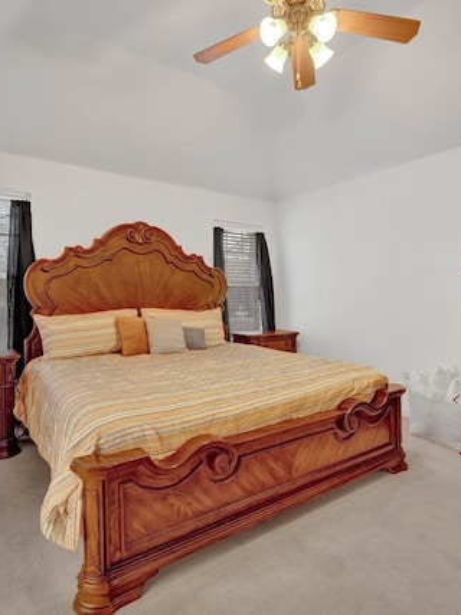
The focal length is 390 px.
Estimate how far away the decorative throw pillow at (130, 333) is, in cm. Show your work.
Edge pixels: (132, 316), (132, 356)
Actual span ≈ 33.8 cm
Span in pixels = 356 − 316 = 40 px
Depth = focal length × actual span / span in pixels = 390 × 33.8 / 40 = 329.5 cm
